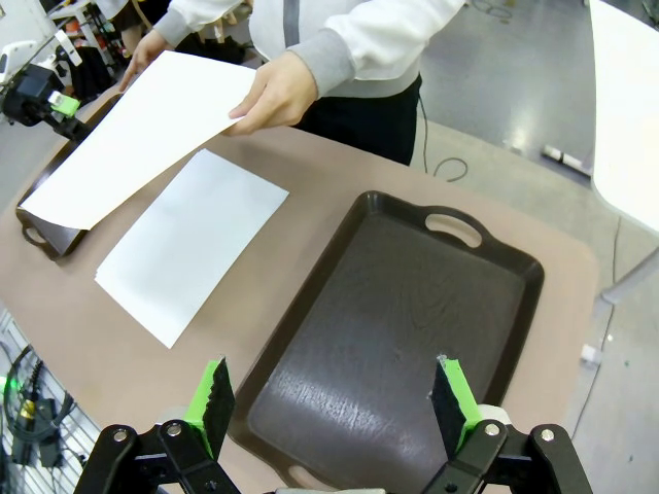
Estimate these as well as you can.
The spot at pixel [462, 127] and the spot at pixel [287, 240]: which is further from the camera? Of the two, the spot at pixel [462, 127] and the spot at pixel [287, 240], the farther is the spot at pixel [462, 127].
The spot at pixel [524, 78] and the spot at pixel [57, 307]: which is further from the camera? Of the two, the spot at pixel [524, 78] and the spot at pixel [57, 307], the farther is the spot at pixel [524, 78].
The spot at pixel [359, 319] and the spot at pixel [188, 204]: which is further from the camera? Of the two, the spot at pixel [359, 319] and the spot at pixel [188, 204], the farther is the spot at pixel [188, 204].
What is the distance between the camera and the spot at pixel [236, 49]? The spot at pixel [236, 49] has a depth from the camera of 2224mm.
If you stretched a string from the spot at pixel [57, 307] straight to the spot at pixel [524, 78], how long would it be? The real-world distance between the spot at pixel [57, 307] and the spot at pixel [524, 78] is approximately 2627mm.
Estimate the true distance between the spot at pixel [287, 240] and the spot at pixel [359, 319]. A string stretched from the spot at pixel [287, 240] to the spot at pixel [359, 319] would measure 161mm.
